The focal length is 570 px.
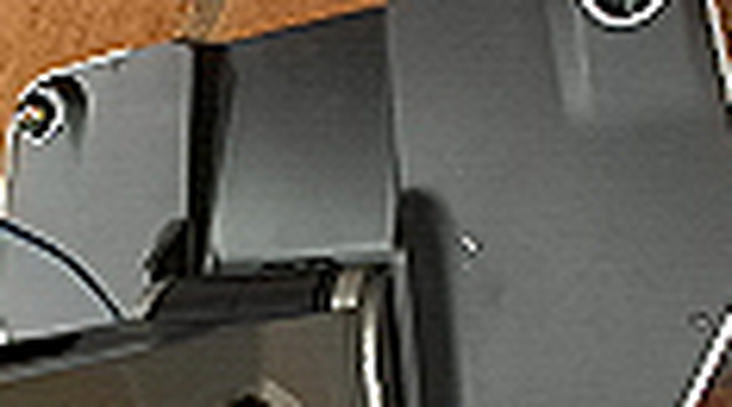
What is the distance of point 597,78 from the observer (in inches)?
15.76

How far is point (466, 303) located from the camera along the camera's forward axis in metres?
0.389

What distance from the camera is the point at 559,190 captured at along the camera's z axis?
1.295 ft

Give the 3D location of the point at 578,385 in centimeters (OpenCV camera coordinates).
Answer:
(13.5, 11.6, 36.7)

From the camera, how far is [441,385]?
37.8 centimetres

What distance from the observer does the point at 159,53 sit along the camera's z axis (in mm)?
534

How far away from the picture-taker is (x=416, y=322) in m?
0.392

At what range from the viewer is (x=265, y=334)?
0.265 m

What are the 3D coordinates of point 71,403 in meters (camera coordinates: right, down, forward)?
(-0.091, 0.062, 0.171)

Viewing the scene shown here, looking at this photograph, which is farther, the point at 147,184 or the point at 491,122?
the point at 147,184

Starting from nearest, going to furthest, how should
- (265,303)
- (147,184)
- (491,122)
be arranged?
(265,303) < (491,122) < (147,184)

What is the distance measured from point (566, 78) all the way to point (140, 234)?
0.376 metres

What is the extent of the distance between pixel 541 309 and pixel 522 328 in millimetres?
18

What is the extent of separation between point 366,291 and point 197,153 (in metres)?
0.246

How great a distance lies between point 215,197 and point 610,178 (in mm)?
332

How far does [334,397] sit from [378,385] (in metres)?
0.034

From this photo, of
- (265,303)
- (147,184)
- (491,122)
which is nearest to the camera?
(265,303)

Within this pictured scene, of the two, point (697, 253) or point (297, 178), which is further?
point (297, 178)

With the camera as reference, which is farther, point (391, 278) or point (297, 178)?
point (297, 178)

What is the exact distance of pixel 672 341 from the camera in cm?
36.1

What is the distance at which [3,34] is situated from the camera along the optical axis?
37.31 inches

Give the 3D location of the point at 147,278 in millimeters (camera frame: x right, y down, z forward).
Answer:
(-193, 66, 491)

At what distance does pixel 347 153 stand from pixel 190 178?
14.5 centimetres
